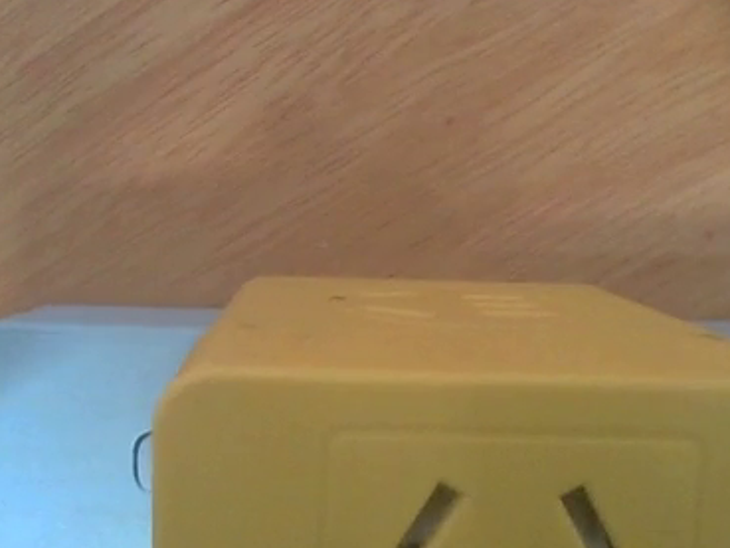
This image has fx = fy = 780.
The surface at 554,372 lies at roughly six centimetres from the camera.
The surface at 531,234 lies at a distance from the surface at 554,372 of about nine centimetres.
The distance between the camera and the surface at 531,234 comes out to fifteen centimetres.
